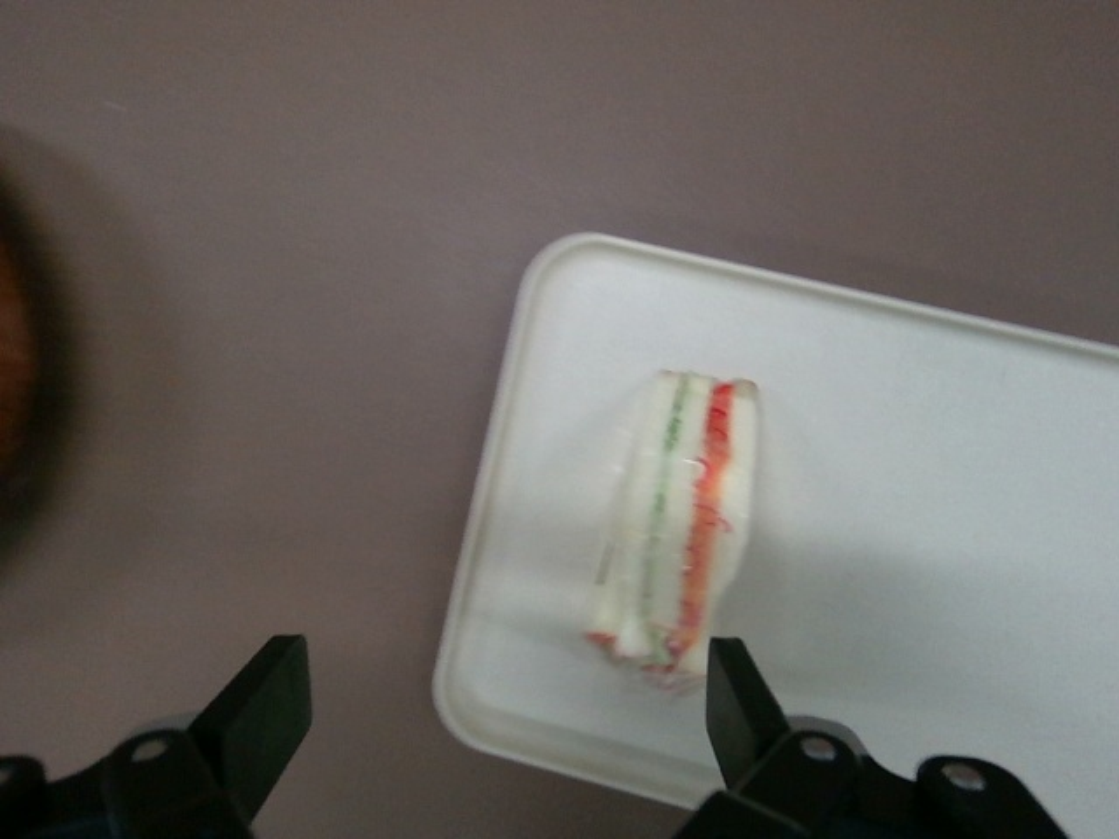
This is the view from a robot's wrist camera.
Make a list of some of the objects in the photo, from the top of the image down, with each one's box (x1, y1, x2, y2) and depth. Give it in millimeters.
1. white plastic tray: [435, 236, 1119, 839]; 325 mm
2. brown round object: [0, 239, 37, 475]; 342 mm
3. wrapped sandwich: [587, 372, 757, 683]; 268 mm

